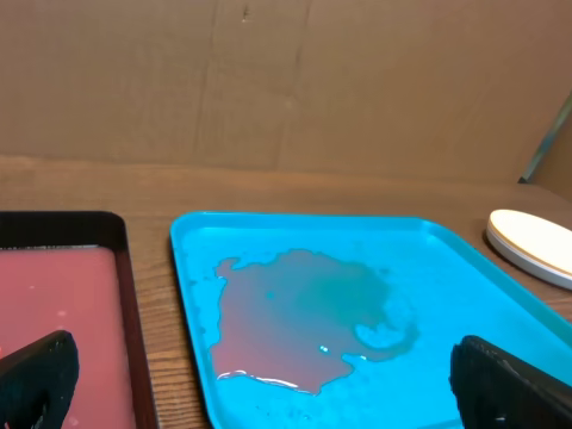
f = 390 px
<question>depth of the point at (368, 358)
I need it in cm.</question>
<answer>34.2cm</answer>
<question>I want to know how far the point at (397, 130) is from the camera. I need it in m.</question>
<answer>0.748m</answer>
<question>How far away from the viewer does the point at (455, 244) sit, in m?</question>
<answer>0.566m</answer>
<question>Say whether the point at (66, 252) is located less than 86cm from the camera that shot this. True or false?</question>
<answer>true</answer>
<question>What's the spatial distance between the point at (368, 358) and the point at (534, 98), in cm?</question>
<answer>77.5cm</answer>
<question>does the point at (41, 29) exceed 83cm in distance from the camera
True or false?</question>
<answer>false</answer>
